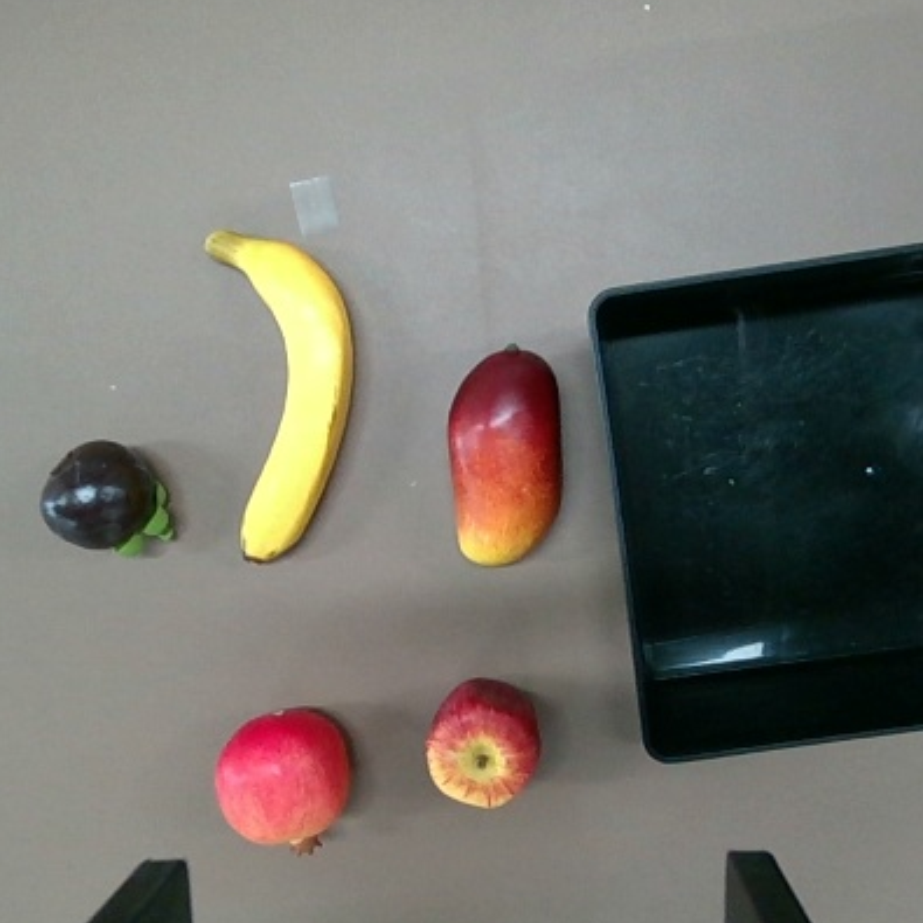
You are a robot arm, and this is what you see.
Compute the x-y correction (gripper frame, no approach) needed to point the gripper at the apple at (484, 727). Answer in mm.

The alignment correction needed for the apple at (484, 727) in the gripper frame is 11 millimeters left and 77 millimeters down.

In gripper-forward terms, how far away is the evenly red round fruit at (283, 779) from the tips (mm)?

Measured along the approach axis, the fingertips are short of the evenly red round fruit at (283, 779) by 344 millimeters.

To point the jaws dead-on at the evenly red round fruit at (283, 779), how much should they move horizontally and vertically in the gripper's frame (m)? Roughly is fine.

To center the evenly red round fruit at (283, 779) on the tool axis, the gripper moves 0.13 meters left and 0.11 meters down.

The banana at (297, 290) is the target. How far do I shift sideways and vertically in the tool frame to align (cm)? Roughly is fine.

The alignment correction needed for the banana at (297, 290) in gripper coordinates is 11 centimeters left and 17 centimeters up.

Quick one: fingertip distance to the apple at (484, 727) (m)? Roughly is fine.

From the fingertips, the distance to the apple at (484, 727) comes to 0.35 meters.

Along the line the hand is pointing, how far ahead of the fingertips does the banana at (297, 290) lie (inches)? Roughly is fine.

The forward offset of the banana at (297, 290) from the gripper's fingertips along the approach axis is 14 inches.

